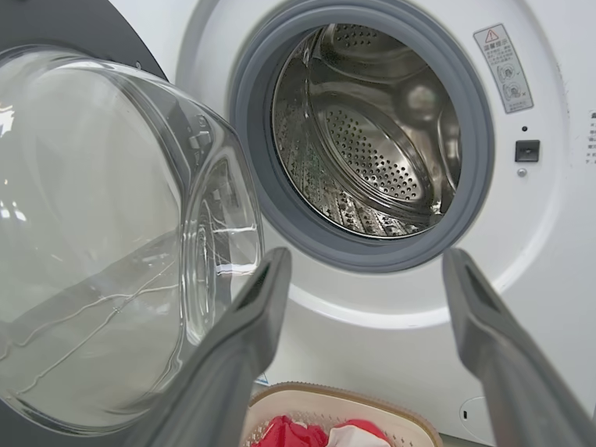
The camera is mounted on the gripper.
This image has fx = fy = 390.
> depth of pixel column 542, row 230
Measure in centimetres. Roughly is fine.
37 centimetres
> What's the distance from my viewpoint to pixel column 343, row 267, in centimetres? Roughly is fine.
54 centimetres
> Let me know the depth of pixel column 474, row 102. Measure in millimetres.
361 millimetres
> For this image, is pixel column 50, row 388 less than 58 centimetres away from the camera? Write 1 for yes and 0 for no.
1
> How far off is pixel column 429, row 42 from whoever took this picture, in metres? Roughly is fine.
0.36 metres
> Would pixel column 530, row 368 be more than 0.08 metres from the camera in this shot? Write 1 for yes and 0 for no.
0
